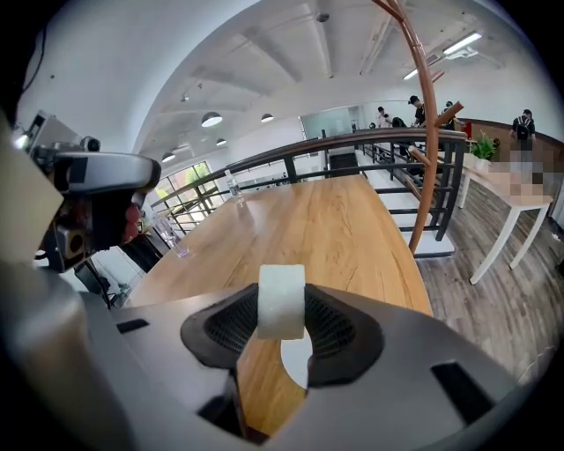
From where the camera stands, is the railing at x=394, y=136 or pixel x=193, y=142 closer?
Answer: The railing at x=394, y=136 is closer to the camera.
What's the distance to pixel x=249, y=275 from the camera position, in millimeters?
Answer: 349 millimeters, roughly.
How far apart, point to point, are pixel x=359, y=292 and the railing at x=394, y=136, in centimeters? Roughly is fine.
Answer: Estimated: 90 centimeters.
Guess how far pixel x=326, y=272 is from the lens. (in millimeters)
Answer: Depth: 291 millimeters.
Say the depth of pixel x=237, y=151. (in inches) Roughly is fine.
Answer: Depth: 238 inches.
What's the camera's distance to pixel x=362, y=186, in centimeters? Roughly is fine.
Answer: 58 centimeters.
